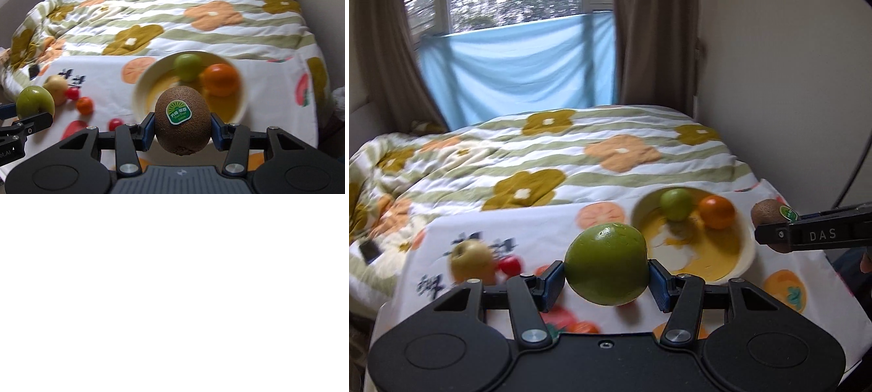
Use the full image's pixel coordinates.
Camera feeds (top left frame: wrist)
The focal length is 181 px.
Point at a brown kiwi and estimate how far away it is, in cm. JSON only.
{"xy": [183, 121], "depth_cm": 11.8}
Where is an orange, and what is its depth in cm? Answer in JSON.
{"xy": [221, 75], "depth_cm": 29.1}
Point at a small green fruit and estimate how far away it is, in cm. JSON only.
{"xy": [187, 67], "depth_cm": 32.5}
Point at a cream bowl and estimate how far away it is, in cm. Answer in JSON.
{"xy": [140, 94], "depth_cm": 32.3}
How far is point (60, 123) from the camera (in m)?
0.33
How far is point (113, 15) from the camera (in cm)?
102.4
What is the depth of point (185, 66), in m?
0.33
